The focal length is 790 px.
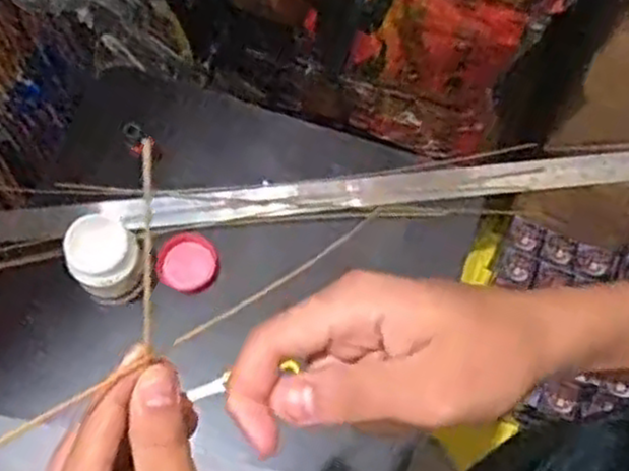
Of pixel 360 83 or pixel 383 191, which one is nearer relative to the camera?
pixel 383 191

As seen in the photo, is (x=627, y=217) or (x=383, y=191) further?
(x=627, y=217)

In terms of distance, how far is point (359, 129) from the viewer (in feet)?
3.717

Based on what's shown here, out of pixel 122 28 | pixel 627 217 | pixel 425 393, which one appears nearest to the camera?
pixel 425 393

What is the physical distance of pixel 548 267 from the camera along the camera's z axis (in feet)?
4.387

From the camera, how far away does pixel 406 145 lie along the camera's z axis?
3.618ft

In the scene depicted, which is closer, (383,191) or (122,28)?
(383,191)

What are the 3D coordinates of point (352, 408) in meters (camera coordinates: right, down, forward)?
(0.015, 0.068, 0.308)

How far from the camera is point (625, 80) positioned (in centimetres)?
99.6

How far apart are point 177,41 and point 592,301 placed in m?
0.973

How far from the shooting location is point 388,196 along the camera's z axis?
734 millimetres

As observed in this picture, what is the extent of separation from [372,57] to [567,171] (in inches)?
10.97

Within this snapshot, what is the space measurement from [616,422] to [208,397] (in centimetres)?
35.5

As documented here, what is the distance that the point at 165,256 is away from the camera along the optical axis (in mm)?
707

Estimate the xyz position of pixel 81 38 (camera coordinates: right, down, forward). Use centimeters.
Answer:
(-25.6, -21.7, 86.1)

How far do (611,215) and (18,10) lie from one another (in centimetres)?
93.4

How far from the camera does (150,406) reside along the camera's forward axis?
0.313 meters

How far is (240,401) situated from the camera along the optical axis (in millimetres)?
307

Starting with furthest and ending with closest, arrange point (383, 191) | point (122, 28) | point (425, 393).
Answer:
point (122, 28) → point (383, 191) → point (425, 393)

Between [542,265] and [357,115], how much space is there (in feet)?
1.517

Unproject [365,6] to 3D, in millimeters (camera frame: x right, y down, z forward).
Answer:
(55, -250, 860)

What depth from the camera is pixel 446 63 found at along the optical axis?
0.895 meters
